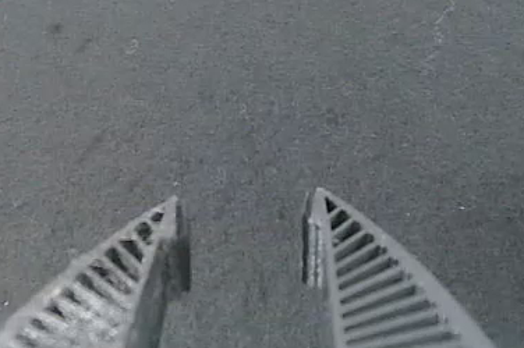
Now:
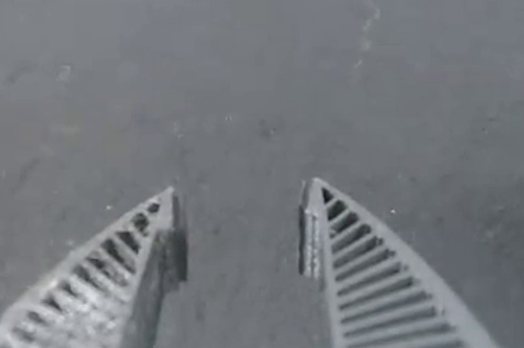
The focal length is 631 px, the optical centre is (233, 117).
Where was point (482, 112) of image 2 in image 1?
out of view
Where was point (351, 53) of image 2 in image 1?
[424, 45]
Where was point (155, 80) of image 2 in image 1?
[222, 59]
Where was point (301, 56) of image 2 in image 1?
[372, 44]
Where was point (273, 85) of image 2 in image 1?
[342, 72]
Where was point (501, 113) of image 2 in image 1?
out of view
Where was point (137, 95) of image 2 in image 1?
[204, 74]
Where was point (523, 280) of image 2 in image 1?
out of view
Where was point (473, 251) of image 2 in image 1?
out of view
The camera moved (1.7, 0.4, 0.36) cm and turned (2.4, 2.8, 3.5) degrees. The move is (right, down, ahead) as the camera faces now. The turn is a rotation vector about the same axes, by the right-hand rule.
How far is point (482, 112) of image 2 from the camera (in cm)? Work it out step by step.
In image 1: out of view, so can't triangulate
Depth ~ 26.5 cm
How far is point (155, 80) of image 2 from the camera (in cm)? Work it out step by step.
In image 1: (222, 59)
Lens distortion: small
Without the rotation = (222, 59) rotated by (-2.4, -2.8, -3.5) degrees = (188, 87)
Parallax in x = 188 - 155 = 33 px
Pixels from centre = 188 - 233 = -45 px
Depth = (focal length * move right - pixels from centre * move ahead) / parallax = (631 * 1.7 - (-45) * 0.36) / 33 = (1072.7 - (-16.2)) / 33 = 1088.9 / 33 = 33.0 cm
